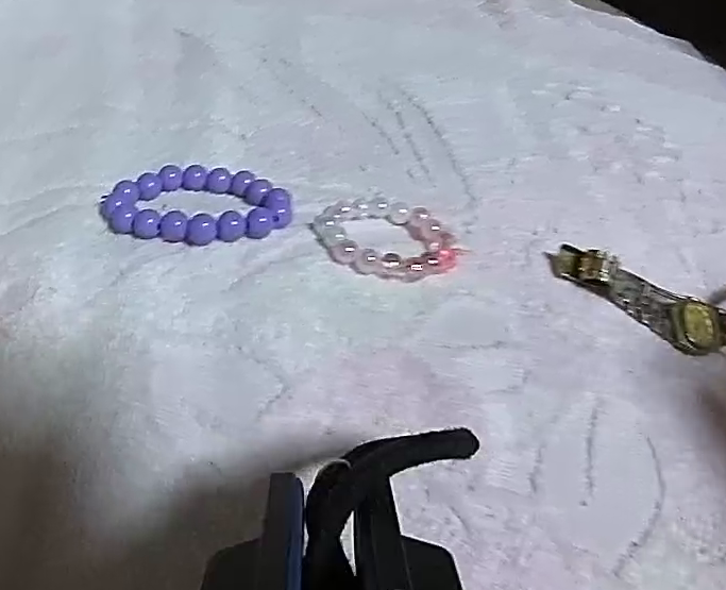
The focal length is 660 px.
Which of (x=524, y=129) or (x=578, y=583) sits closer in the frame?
(x=578, y=583)

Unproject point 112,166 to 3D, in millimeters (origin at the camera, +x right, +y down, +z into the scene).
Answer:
(-95, -50, 234)

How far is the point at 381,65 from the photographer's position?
1.095 ft

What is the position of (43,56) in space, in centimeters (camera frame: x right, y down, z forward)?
(-16.5, -12.7, 29.7)

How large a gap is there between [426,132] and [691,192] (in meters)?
0.15

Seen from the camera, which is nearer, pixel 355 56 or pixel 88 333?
pixel 88 333

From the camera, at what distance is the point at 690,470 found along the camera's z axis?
18.7 centimetres

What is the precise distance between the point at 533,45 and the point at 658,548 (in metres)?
0.34

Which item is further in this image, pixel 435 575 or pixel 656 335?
pixel 656 335

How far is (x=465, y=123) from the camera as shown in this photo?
303mm

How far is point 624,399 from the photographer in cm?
20.2

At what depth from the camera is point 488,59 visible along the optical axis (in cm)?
36.8

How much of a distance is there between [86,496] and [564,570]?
0.12m

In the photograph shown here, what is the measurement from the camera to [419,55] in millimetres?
353

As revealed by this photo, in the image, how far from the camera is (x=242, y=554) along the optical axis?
0.302 ft

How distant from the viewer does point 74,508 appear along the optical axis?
14.1cm

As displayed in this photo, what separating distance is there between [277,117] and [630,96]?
0.24 metres
